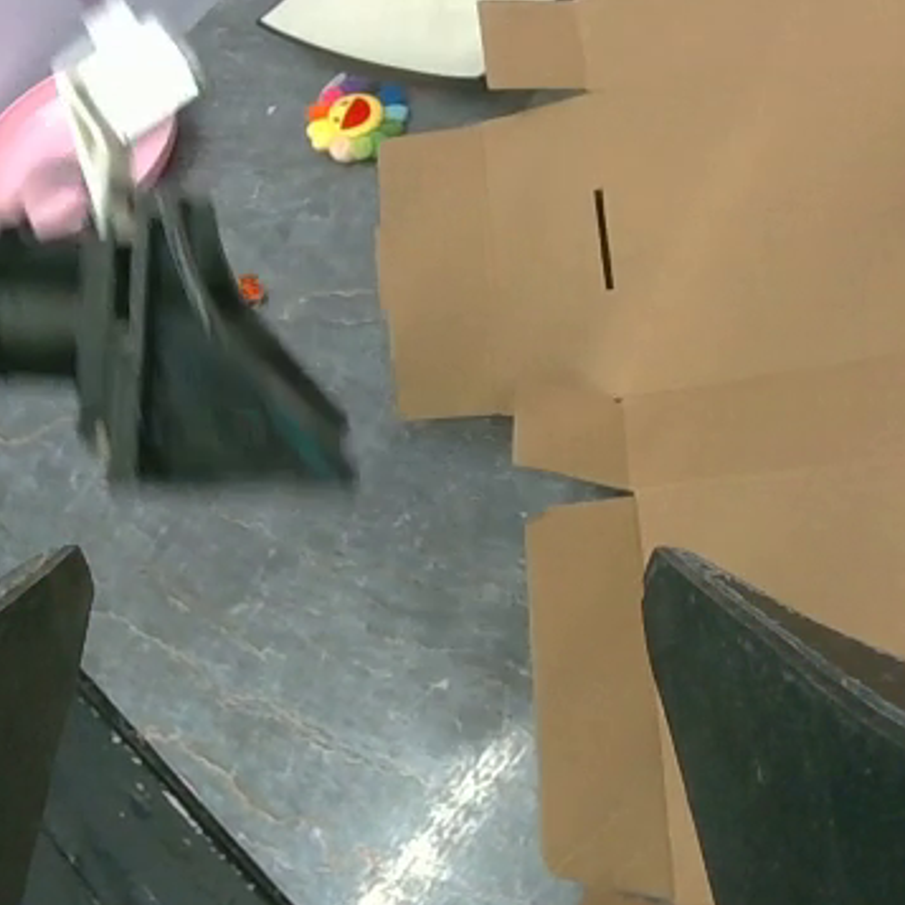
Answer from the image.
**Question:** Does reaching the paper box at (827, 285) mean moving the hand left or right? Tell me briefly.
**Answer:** Looks like right.

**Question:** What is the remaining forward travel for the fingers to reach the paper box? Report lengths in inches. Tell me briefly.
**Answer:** 12.1 inches along the approach axis.

